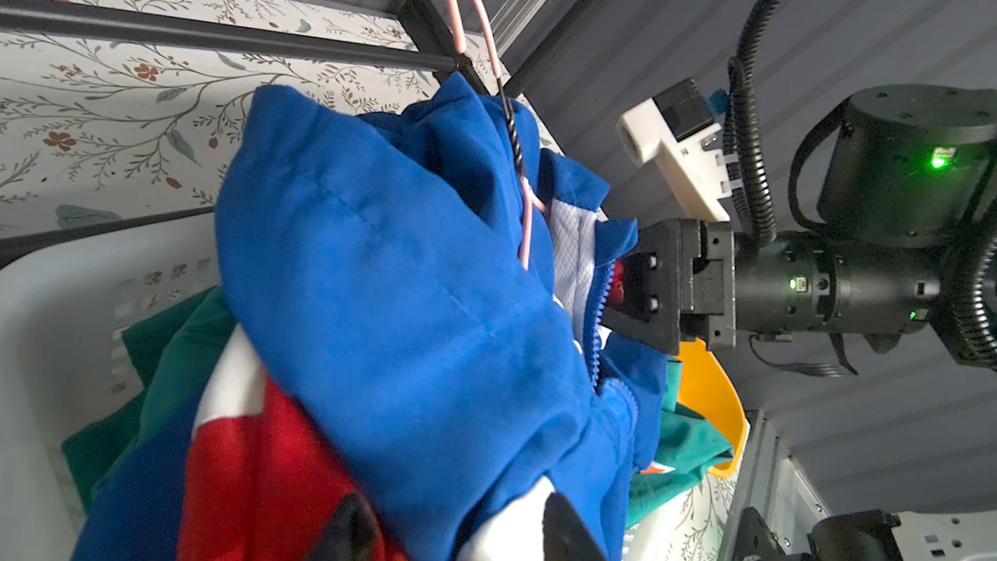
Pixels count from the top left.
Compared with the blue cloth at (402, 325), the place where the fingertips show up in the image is lower.
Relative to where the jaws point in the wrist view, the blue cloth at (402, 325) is 0.017 m up.
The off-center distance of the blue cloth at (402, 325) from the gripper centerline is 0.012 m to the left.
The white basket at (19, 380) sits 0.150 m from the gripper's fingertips.
